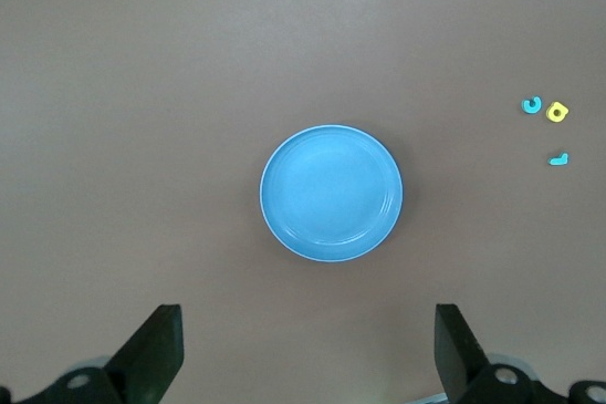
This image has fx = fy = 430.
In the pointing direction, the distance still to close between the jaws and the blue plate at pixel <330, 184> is 44.7 cm.
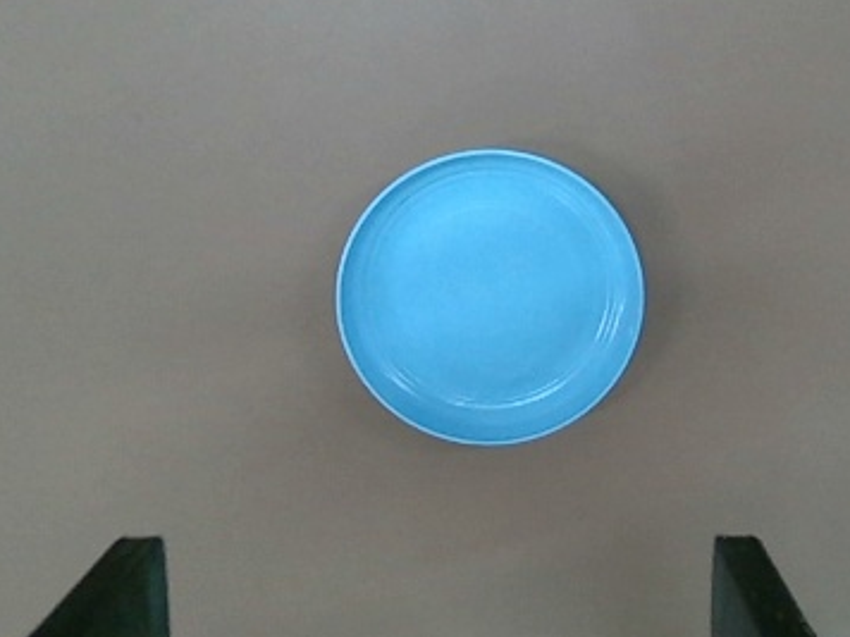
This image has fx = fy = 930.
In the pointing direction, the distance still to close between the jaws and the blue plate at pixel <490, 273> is 44.8 cm.
